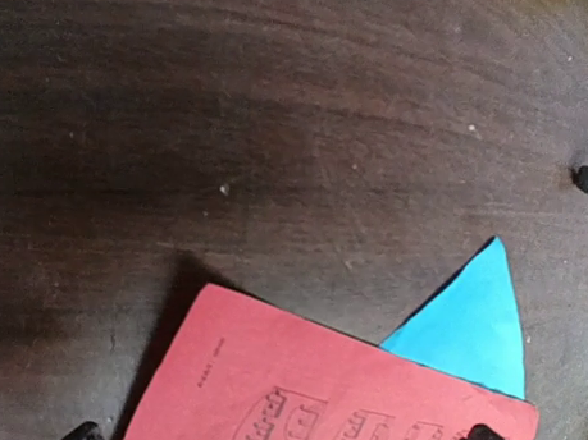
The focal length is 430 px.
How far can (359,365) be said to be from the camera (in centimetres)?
17.3

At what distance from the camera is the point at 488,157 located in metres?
0.207

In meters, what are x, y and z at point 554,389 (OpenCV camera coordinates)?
(0.215, 0.138, 0.293)

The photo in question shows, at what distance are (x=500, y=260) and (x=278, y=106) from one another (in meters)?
0.152

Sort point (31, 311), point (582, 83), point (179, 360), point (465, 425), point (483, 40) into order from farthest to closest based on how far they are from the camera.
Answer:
point (582, 83) > point (465, 425) > point (483, 40) > point (179, 360) > point (31, 311)

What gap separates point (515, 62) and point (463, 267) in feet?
0.408

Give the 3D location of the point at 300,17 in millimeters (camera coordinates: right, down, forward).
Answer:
(3, -74, 146)

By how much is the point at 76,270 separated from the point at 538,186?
25.0cm

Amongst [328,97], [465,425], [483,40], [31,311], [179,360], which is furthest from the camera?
[465,425]

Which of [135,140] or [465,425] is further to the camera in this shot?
[465,425]

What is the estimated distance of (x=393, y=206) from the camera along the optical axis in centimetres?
17.6

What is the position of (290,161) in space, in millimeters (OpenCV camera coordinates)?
(-1, -20, 149)

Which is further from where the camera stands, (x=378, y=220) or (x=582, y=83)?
(x=582, y=83)

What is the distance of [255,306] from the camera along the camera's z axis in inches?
5.74

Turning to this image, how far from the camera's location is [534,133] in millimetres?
232

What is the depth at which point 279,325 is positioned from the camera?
0.152 metres

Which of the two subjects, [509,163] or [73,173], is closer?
[73,173]

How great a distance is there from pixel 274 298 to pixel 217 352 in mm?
28

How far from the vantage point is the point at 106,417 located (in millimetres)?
123

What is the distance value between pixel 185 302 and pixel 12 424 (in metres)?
0.073

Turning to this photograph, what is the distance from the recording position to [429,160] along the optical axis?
0.605 feet

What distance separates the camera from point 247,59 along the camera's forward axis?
0.451 feet

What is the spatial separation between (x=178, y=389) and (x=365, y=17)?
0.157m
